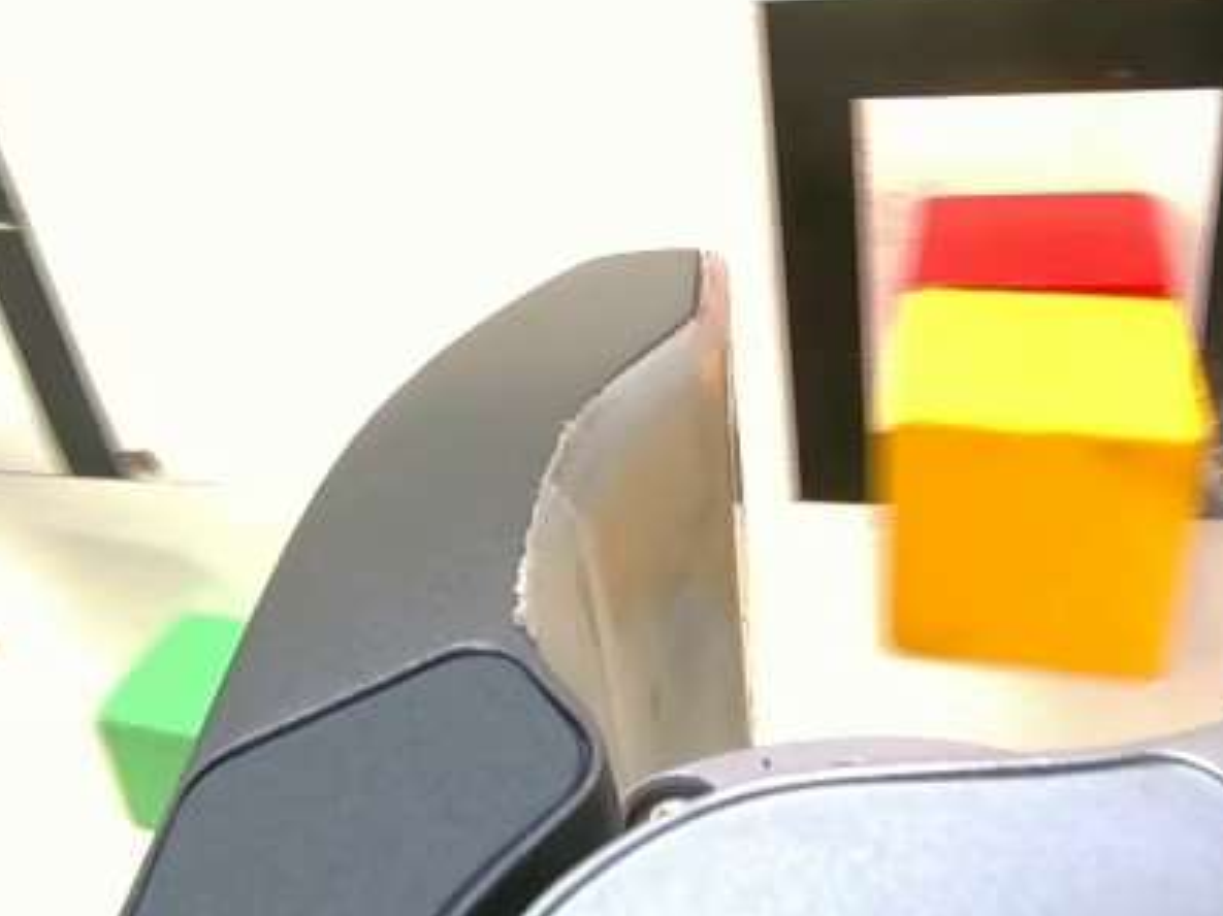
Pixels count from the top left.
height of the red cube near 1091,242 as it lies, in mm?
It's 31 mm tall.
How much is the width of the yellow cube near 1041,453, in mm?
Best guess: 41 mm.
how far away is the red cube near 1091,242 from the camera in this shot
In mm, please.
That's 201 mm.
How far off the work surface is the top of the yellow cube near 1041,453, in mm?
It reaches 74 mm.
